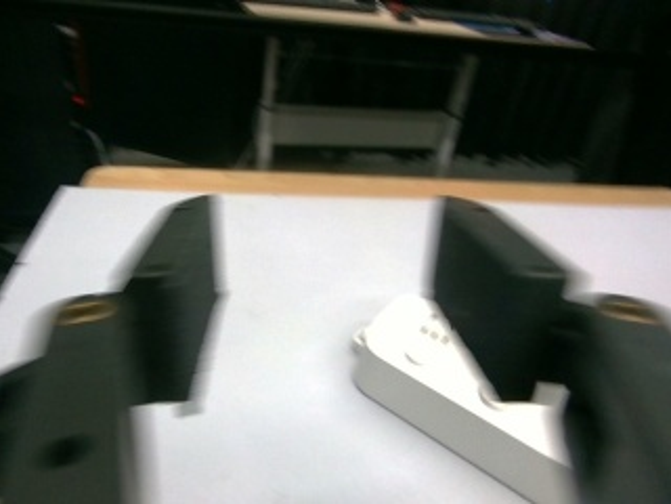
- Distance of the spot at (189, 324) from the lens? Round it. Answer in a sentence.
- The spot at (189, 324) lies at roughly 0.08 metres from the camera.
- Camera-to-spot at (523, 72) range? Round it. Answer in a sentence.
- Along the camera's viewing axis, the spot at (523, 72) is 2.55 metres out.
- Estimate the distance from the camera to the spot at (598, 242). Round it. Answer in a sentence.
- In camera coordinates, the spot at (598, 242) has a depth of 0.49 metres.
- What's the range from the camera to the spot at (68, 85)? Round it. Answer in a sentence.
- The spot at (68, 85) is at a depth of 1.25 metres.
